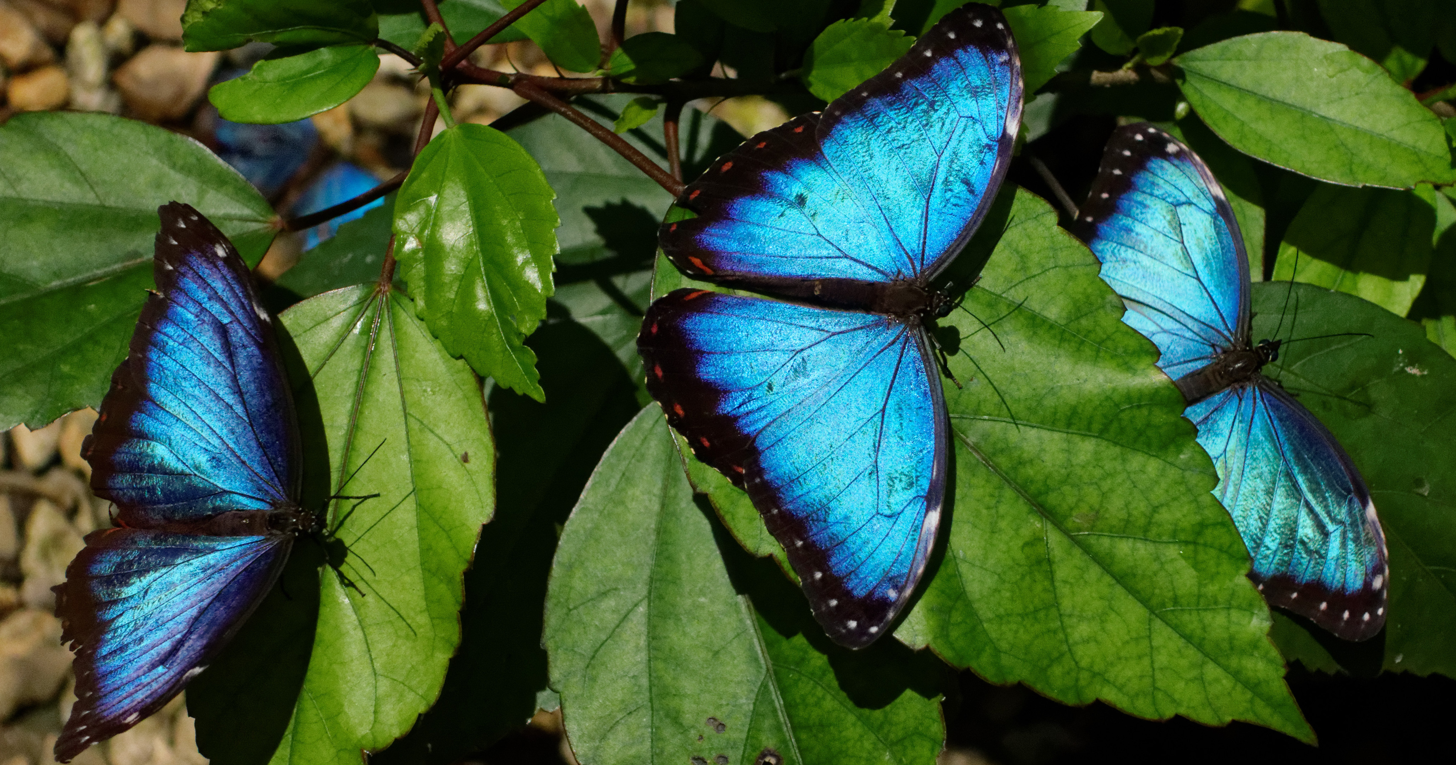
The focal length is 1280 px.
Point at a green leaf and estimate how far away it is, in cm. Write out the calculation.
Pixel: (1079, 503)
Edges: (966, 249), (1171, 713)
Size in pixels = sqrt((1171 - 966)^2 + (713 - 249)^2) = 507 px
Real size ≈ 7.8 cm
Distance = focal length * real size / size in pixels = 1280 * 7.8 / 507 = 19.7 cm
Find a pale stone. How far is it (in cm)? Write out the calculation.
Pixel: (46, 554)
Edges: (38, 608), (53, 504)
Size in pixels = sqrt((53 - 38)^2 + (608 - 504)^2) = 105 px
Real size ≈ 2.8 cm
Distance = focal length * real size / size in pixels = 1280 * 2.8 / 105 = 34.1 cm
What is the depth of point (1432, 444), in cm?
22.7
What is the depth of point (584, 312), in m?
0.26
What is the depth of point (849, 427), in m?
0.20
